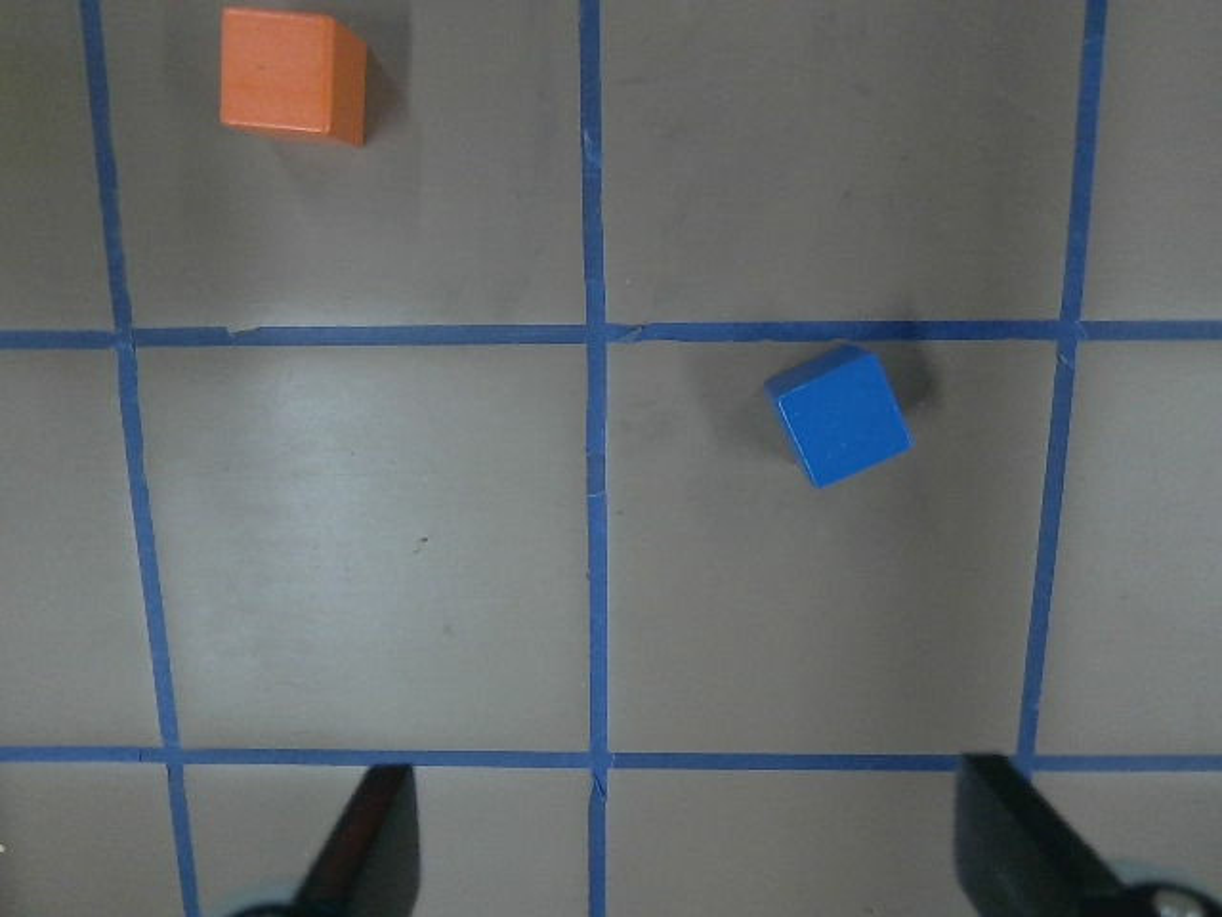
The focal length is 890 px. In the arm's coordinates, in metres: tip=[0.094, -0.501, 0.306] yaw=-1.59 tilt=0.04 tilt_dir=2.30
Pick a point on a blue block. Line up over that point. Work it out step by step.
Blue block: pixel (837, 409)
Going straight down, the gripper lands at: (658, 484)
Gap right in the picture ≈ 0.082 m
Gap up in the picture ≈ 0.043 m
Picture right, in the arm's axes = (cos(yaw), sin(yaw)) = (cos(-1.59), sin(-1.59)) = (-0.019, -1.000)
Picture up, in the arm's axes = (-sin(yaw), cos(yaw)) = (1.000, -0.019)
Move = gap right × picture right + gap up × picture up = 0.082 × (-0.019, -1.000) + 0.043 × (1.000, -0.019) = (0.041, -0.083) m
Goal = tip + move = (0.094, -0.501) + (0.041, -0.083) = (0.135, -0.584) m
Length of the move = √(0.041² + (-0.083)²) = 0.093 m
Already lined up (within 0.02 m)? 0.093 ≥ 0.02, so no
